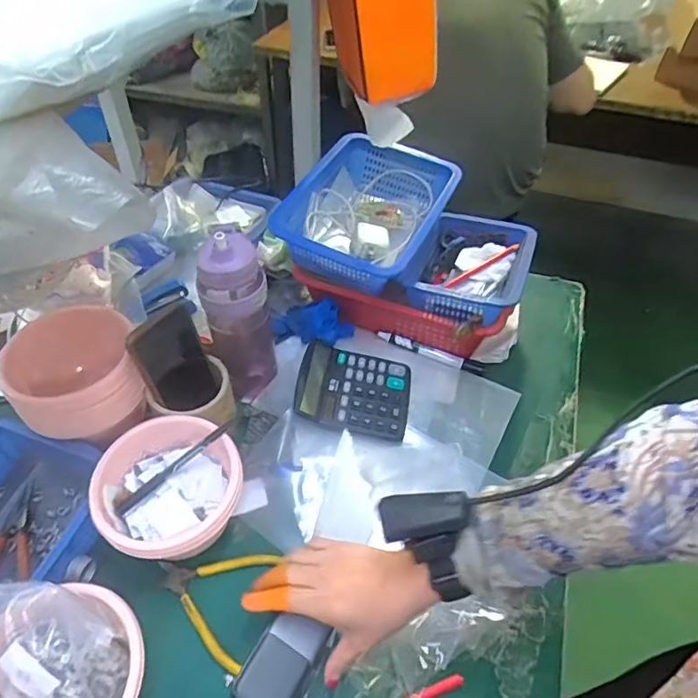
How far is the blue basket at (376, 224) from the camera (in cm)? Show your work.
Endpoints: (272, 213), (420, 274)
Physical size ≈ 23.5 cm
Apparent size = √((420 - 272)² + (274 - 213)²) = 160 px
Focal length ≈ 530 px
Distance from the camera = focal length × physical size / apparent size = 530 × 23.5 / 160 = 77.8 cm
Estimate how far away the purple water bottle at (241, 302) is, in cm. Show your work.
Endpoints: (216, 229), (260, 392)
Physical size ≈ 21.1 cm
Apparent size = √((260 - 216)² + (392 - 229)²) = 169 px
Distance from the camera = focal length × physical size / apparent size = 530 × 21.1 / 169 = 66.2 cm
